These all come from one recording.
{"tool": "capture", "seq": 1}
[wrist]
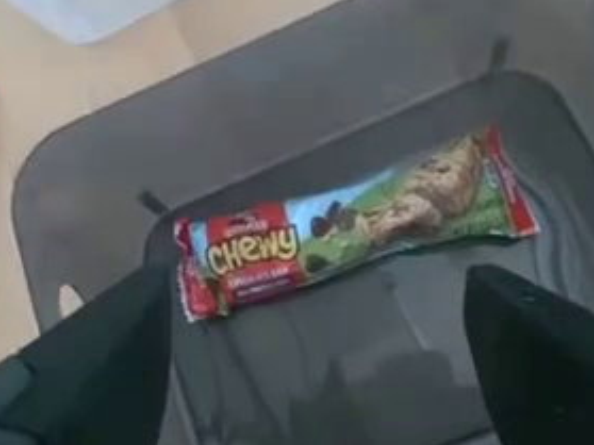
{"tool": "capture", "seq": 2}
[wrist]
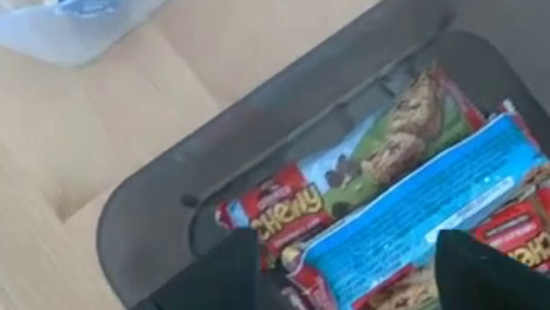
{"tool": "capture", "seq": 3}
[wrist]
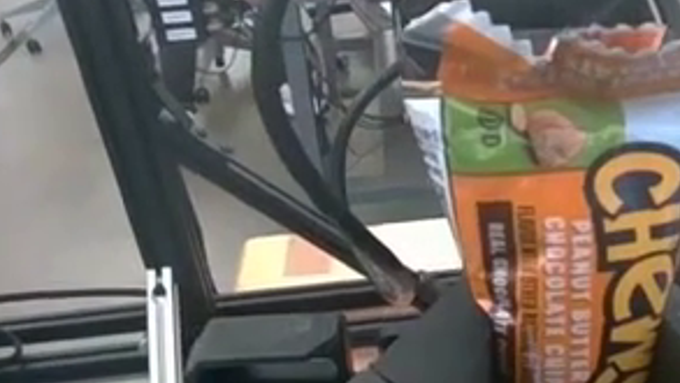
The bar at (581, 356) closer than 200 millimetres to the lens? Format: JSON {"answer": true}
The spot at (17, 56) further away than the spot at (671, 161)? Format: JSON {"answer": true}
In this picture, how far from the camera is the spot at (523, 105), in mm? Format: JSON {"answer_mm": 70}
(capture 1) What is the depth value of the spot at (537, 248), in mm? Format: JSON {"answer_mm": 258}
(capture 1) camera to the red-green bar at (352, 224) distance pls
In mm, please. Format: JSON {"answer_mm": 246}
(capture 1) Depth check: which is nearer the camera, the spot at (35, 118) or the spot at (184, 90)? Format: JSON {"answer": "spot at (184, 90)"}
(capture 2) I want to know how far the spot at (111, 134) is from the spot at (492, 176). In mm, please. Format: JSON {"answer_mm": 179}
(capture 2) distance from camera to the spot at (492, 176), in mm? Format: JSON {"answer_mm": 227}
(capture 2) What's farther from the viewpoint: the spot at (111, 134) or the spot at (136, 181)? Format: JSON {"answer": "spot at (111, 134)"}
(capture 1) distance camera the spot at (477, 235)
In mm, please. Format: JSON {"answer_mm": 258}
